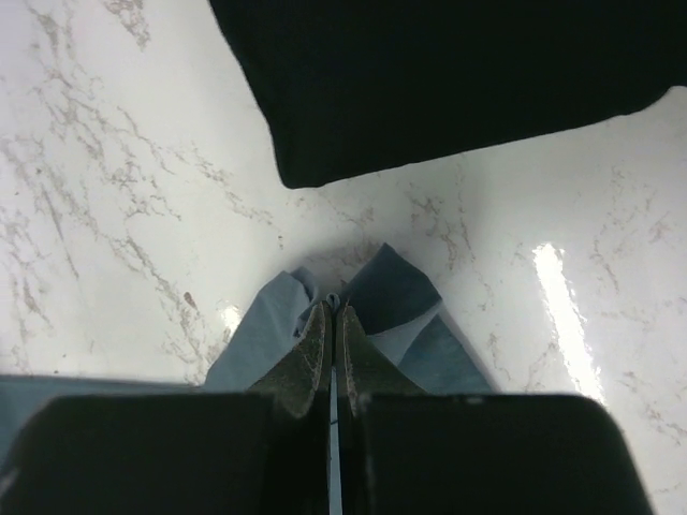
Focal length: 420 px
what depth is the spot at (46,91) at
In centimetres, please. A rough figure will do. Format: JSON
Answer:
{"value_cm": 34}
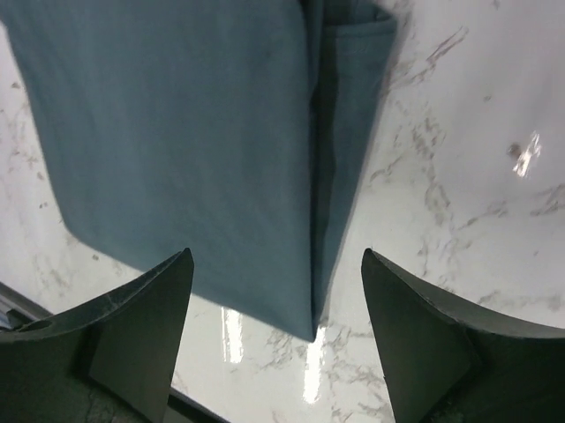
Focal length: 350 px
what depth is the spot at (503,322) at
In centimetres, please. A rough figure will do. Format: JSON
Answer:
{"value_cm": 7}
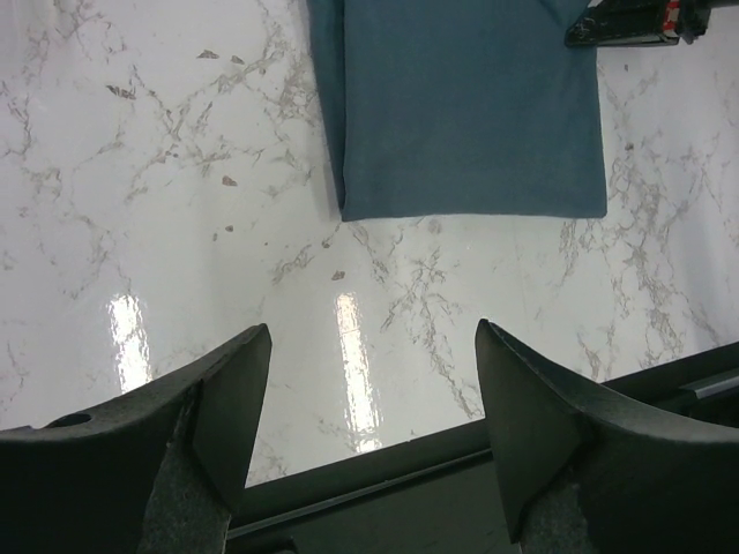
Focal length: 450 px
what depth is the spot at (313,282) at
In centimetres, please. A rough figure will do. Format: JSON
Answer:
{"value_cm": 34}
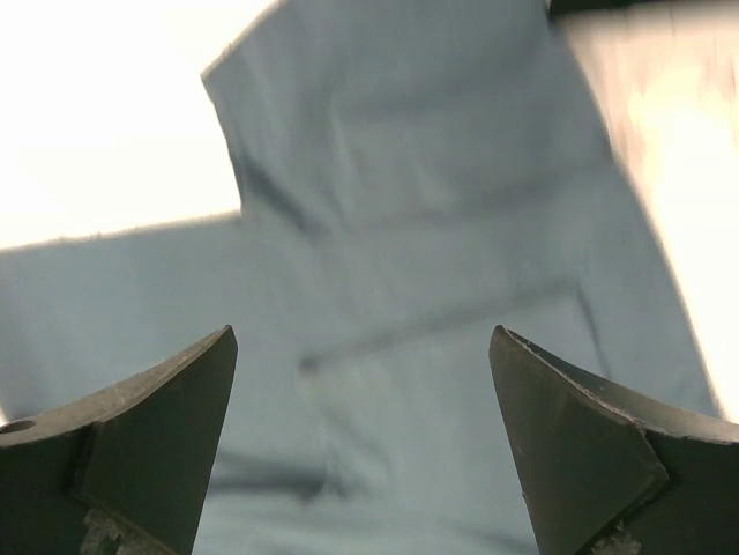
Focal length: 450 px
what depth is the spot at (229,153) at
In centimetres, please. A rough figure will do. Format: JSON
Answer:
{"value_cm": 30}
